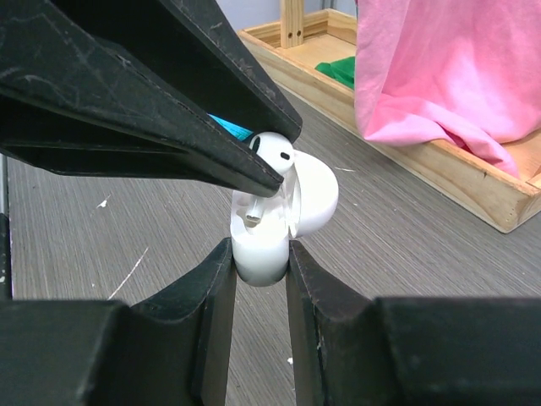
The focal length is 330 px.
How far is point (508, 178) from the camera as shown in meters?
0.307

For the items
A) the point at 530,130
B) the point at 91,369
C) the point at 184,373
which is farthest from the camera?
the point at 530,130

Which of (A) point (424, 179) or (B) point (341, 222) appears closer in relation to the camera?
(B) point (341, 222)

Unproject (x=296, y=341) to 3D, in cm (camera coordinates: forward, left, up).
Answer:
(9.5, -0.9, -3.8)

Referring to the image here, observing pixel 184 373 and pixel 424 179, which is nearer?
pixel 184 373

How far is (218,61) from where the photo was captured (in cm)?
8.6

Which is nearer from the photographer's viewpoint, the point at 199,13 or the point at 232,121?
the point at 199,13

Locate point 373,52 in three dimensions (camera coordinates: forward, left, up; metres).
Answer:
(0.293, -0.095, 0.137)

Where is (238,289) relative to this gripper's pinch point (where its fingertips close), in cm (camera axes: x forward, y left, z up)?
(15.0, 2.2, -5.7)

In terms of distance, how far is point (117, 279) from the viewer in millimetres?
312

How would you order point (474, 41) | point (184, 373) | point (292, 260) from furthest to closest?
1. point (474, 41)
2. point (292, 260)
3. point (184, 373)

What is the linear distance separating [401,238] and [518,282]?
104 mm

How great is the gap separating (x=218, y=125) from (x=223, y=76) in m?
0.015

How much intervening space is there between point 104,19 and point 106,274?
283mm

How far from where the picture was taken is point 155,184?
1.334ft

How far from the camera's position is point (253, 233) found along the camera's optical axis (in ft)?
0.366

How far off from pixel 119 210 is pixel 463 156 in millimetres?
374

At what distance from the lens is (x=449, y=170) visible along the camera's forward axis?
353 millimetres

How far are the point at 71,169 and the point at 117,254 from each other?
250 millimetres

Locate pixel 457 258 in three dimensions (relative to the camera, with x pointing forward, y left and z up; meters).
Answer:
(0.313, -0.182, -0.049)

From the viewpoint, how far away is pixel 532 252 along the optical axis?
31.3 cm

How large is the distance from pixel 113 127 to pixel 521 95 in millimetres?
482

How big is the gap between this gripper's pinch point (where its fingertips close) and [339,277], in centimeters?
17.6

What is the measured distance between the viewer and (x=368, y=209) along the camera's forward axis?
0.362 m

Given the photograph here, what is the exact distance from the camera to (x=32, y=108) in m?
0.085

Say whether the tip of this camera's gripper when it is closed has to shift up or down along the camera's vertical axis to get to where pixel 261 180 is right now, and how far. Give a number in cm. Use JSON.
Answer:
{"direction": "up", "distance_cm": 2.6}

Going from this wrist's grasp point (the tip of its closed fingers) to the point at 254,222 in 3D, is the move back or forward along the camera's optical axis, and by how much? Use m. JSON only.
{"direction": "back", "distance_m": 0.034}
